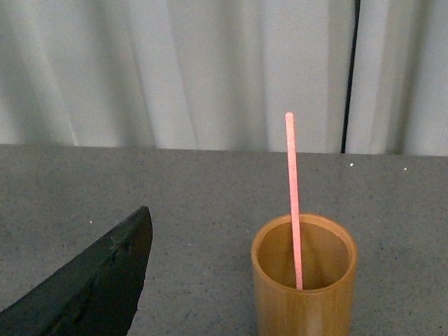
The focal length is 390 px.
**Question:** my fingertips and the smooth bamboo-like cylindrical holder at column 303, row 323, less than 10 centimeters apart? Write 1 for yes and 0 for no.
**Answer:** 0

